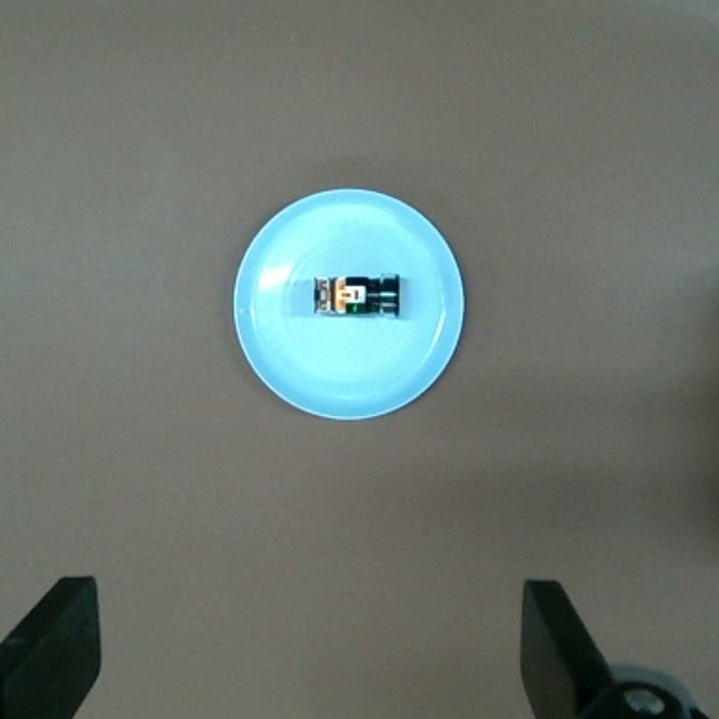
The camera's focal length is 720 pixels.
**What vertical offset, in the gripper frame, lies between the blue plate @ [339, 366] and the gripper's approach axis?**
Up 0.3 in

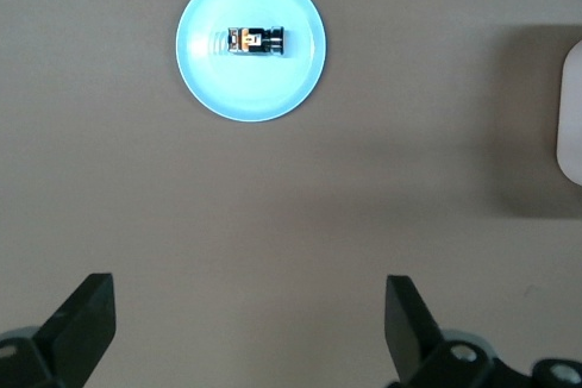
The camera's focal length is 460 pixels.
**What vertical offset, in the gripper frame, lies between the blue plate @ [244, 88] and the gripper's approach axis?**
Up 2.9 in

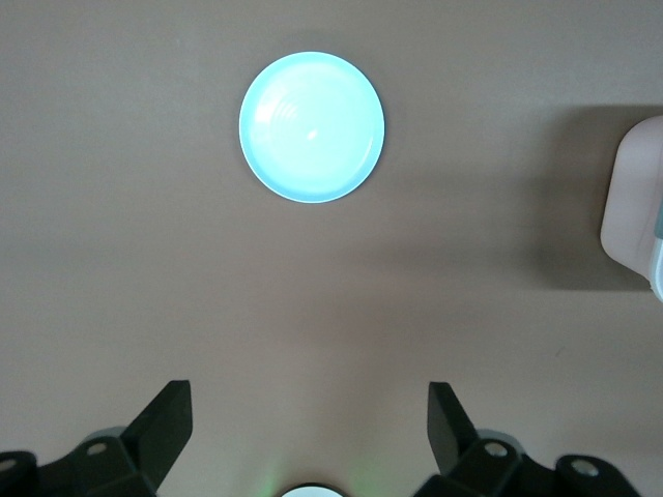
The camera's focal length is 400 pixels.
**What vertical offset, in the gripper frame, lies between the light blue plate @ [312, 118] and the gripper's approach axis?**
Up 8.0 in

